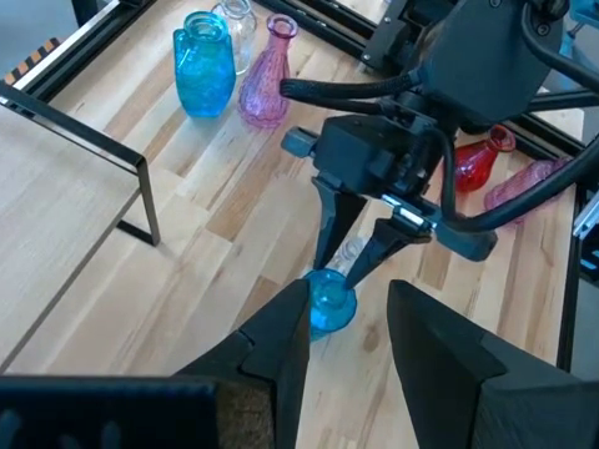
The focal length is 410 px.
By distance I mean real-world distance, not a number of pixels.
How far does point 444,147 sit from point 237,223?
0.931 feet

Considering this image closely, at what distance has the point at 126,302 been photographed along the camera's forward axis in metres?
0.429

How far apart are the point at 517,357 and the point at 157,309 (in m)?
0.419

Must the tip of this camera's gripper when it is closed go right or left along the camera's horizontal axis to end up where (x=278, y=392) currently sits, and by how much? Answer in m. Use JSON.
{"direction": "left", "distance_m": 0.018}

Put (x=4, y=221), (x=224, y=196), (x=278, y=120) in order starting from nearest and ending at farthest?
(x=4, y=221) < (x=224, y=196) < (x=278, y=120)

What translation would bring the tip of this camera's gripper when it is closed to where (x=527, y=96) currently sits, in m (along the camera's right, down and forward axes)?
(0.106, -0.088, 0.100)

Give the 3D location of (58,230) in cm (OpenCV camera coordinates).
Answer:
(-17.5, 0.4, 29.9)

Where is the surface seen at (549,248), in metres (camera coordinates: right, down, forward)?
(0.382, 0.037, 0.595)

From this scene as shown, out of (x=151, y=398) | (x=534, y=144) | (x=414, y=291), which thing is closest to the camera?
(x=151, y=398)

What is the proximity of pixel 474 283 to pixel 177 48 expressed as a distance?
475mm

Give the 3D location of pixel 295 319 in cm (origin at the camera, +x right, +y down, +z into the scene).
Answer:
(-0.1, 1.9, 7.9)

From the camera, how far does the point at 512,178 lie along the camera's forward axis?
0.559m

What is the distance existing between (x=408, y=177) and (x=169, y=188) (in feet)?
1.040

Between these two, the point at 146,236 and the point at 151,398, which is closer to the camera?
the point at 151,398

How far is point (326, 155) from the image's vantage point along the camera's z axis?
0.841 ft

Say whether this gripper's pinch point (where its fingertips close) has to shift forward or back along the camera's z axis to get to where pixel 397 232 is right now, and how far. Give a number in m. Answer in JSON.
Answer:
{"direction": "forward", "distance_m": 0.177}

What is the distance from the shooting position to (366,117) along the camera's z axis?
26.8 cm

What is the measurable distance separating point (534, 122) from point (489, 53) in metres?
0.565

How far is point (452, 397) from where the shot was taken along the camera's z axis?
6.7cm

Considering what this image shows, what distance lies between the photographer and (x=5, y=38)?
1.500 m

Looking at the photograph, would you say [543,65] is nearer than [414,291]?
No

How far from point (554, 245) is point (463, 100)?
19.84 inches

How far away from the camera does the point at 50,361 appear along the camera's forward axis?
0.393 m

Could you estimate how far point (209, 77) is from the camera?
46.7 cm

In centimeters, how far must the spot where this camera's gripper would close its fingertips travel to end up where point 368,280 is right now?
40.5

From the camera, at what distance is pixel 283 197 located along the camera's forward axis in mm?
522
